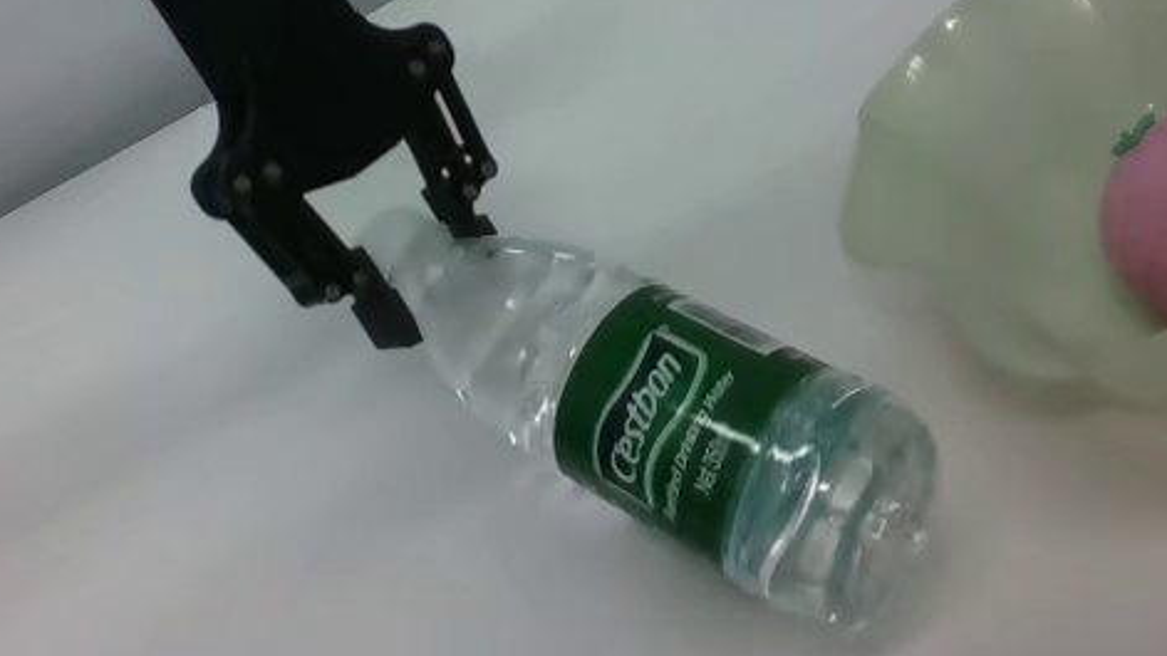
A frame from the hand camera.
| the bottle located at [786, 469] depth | 37 centimeters |
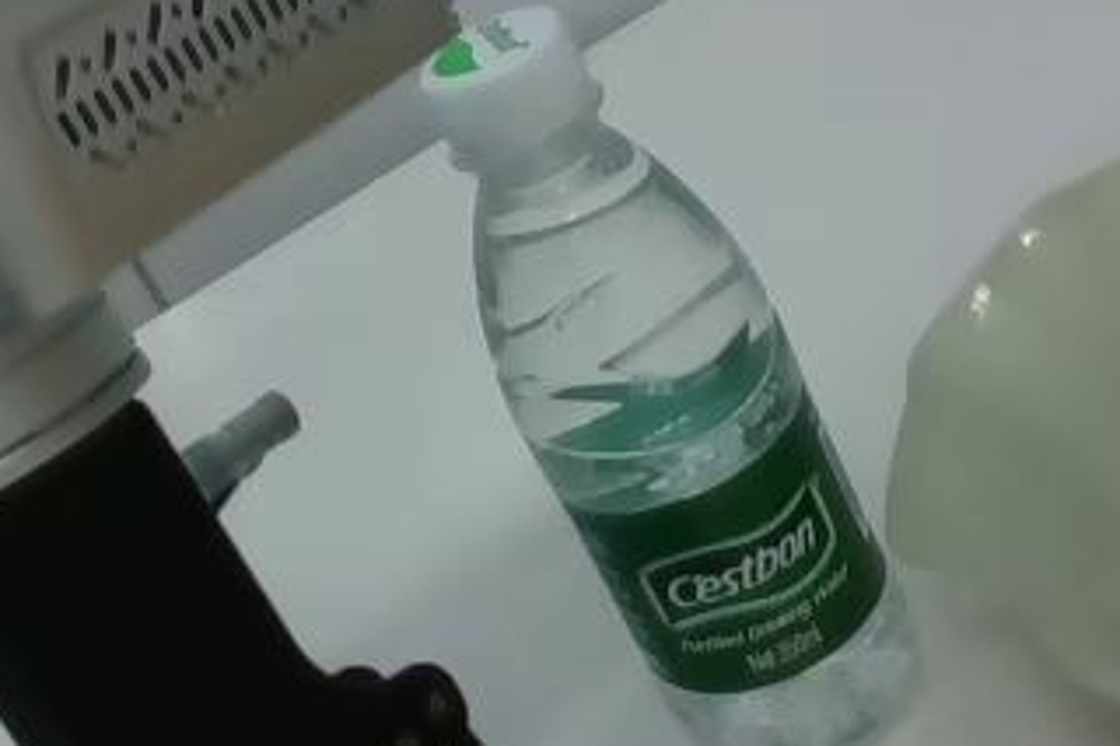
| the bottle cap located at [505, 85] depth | 40 centimeters |
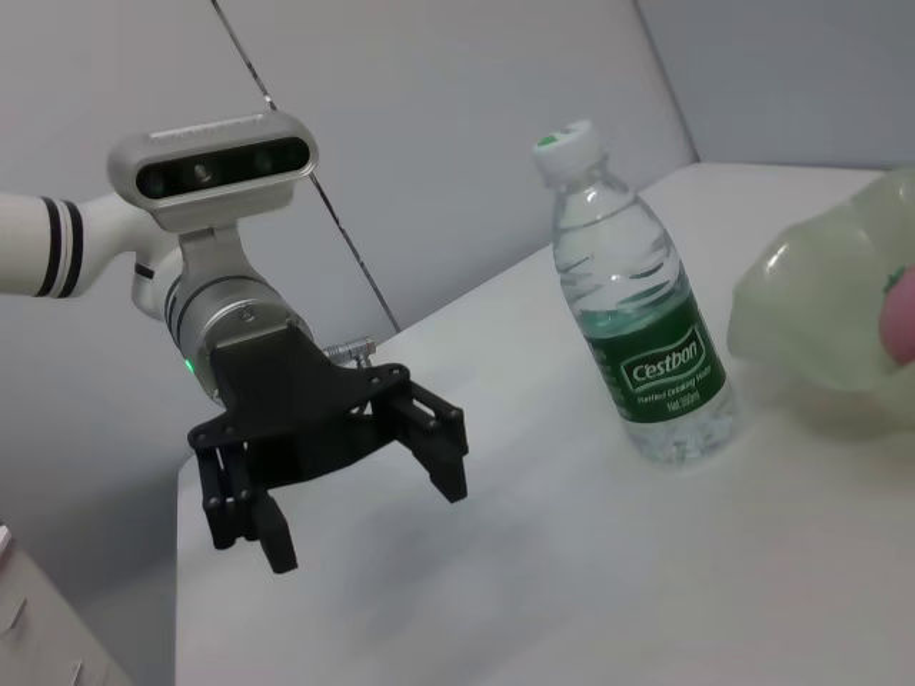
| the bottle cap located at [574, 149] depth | 40 centimeters |
